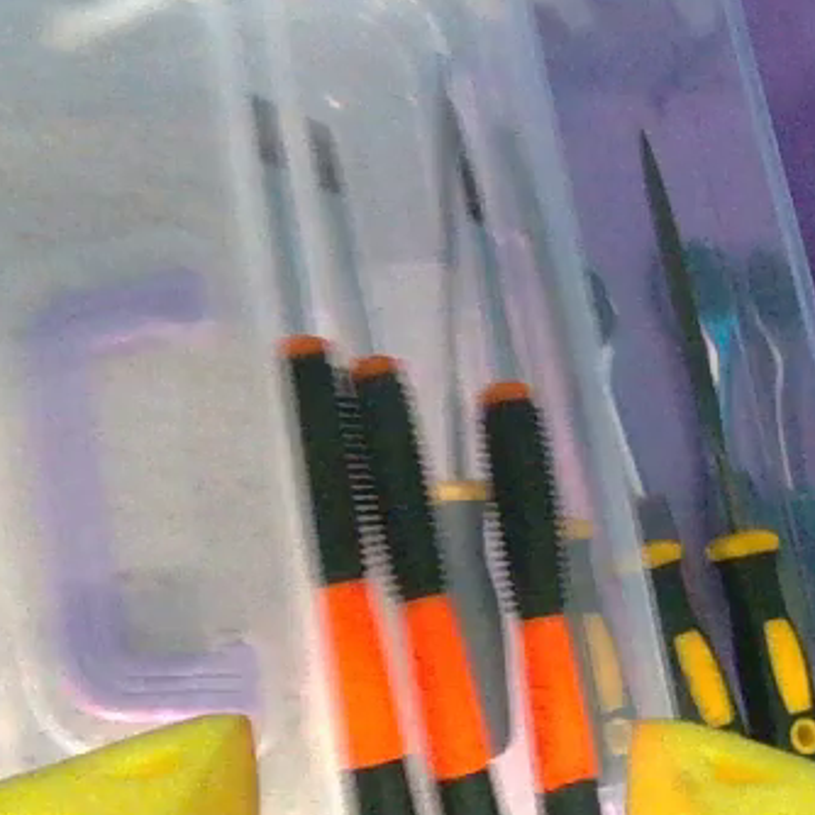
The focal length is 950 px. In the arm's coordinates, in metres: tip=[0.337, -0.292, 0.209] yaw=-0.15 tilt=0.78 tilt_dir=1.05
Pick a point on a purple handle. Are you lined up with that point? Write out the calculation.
Purple handle: pixel (96, 496)
Where the gripper would land if lowered vertically: (214, 695)
Gap right in the picture: about -0.038 m
Gap up in the picture: about 0.055 m
Picture right, in the arm's axes = (cos(yaw), sin(yaw)) = (cos(-0.15), sin(-0.15)) = (0.989, -0.149)
Picture up, in the arm's axes = (-sin(yaw), cos(yaw)) = (0.149, 0.989)
Move = gap right * picture right + gap up * picture up = -0.038 * (0.989, -0.149) + 0.055 * (0.149, 0.989) = (-0.029, 0.060) m
Target = tip + move = (0.337, -0.292) + (-0.029, 0.060) = (0.308, -0.232) m
Length of the move = sqrt((-0.029)^2 + 0.060^2) = 0.067 m
Lined up (within 0.02 m)? 0.067 >= 0.02, so no
